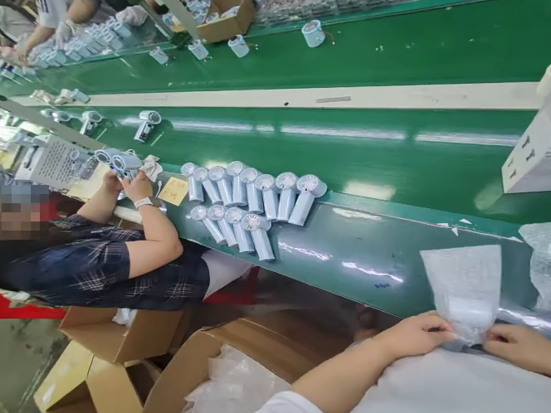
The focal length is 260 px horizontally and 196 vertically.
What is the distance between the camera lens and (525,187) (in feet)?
1.530

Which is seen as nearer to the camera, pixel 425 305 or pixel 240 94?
pixel 425 305

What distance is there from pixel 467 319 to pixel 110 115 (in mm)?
1592

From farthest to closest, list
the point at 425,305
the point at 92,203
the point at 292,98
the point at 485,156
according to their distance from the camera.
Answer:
the point at 92,203, the point at 292,98, the point at 485,156, the point at 425,305

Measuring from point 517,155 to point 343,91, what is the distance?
1.586ft

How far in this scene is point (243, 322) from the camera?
2.852 feet

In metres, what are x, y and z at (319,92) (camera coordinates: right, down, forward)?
(0.125, -0.403, 0.805)

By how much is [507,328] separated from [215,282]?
83.7 cm

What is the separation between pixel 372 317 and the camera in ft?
3.707

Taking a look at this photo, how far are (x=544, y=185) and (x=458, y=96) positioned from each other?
31.4 centimetres

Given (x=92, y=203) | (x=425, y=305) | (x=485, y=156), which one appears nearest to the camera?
(x=425, y=305)

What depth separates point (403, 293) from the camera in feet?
1.557

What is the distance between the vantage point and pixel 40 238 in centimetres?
75.5

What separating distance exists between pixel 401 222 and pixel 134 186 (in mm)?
785

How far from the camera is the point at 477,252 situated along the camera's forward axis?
40.0 cm

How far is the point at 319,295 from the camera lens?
123.5 centimetres

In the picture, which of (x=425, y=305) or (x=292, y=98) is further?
(x=292, y=98)

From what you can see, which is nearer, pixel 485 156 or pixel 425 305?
pixel 425 305

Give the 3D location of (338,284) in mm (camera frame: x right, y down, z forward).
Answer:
(141, 232, 544)

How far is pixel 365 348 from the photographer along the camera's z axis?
0.331 meters

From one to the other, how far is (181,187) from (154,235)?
238 mm

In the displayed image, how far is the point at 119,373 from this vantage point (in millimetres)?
1144

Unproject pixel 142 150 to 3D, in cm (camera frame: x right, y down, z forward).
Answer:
(-54.9, -29.2, 118.9)
